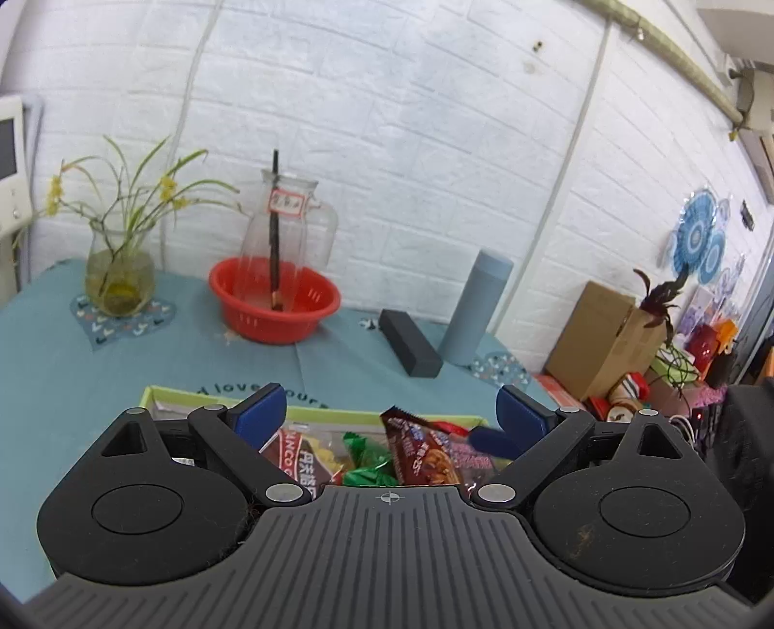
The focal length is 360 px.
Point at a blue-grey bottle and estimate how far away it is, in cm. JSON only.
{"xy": [477, 307], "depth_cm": 55.1}
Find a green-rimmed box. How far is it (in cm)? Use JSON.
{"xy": [165, 393], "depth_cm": 21.3}
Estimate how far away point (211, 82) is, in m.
0.408
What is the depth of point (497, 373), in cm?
59.9
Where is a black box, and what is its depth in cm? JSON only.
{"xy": [410, 350], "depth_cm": 51.8}
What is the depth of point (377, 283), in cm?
64.5
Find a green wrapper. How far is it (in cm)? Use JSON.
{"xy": [368, 459], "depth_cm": 21.7}
